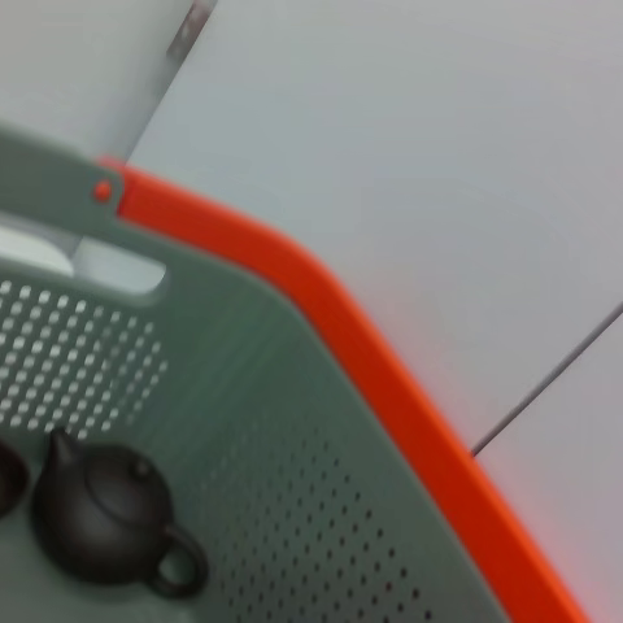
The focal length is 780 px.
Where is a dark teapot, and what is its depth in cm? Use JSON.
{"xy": [101, 505], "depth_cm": 40.0}
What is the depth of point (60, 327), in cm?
39.3
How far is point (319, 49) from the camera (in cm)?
49.0
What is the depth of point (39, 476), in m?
0.42
